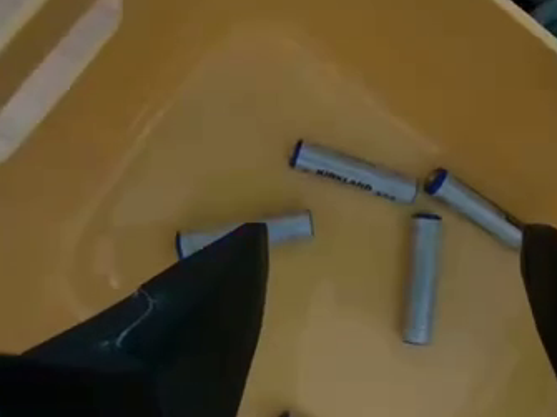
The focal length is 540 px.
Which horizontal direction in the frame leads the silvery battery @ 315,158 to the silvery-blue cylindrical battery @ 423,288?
right
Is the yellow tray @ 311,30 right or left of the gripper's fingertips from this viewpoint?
left
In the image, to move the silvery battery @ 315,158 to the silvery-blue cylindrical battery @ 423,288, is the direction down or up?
down
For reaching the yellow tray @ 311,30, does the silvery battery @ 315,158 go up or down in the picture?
up
